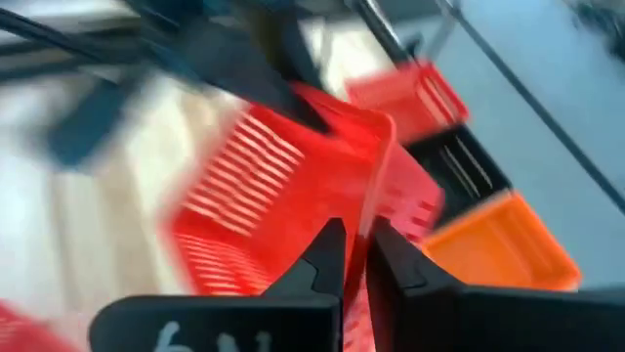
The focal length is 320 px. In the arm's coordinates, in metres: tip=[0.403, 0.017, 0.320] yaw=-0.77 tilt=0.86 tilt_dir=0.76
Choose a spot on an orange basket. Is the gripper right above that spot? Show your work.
Orange basket: at (495, 248)
Spot straight below the gripper: (316, 314)
Offset right in the image ≈ 0.224 m
Offset up in the image ≈ 0.074 m
Image right, in the arm's axes = (cos(yaw), sin(yaw)) = (cos(-0.77), sin(-0.77)) = (0.718, -0.696)
Image up, in the arm's axes = (-sin(yaw), cos(yaw)) = (0.696, 0.718)
Move = offset right × image right + offset up × image up = 0.224 × (0.718, -0.696) + 0.074 × (0.696, 0.718) = (0.212, -0.103) m
New position = tip + move = (0.403, 0.017) + (0.212, -0.103) = (0.615, -0.086) m
Distance to move = √(0.212² + (-0.103)²) = 0.236 m
Lined up (within 0.02 m)? 0.236 ≥ 0.02, so no
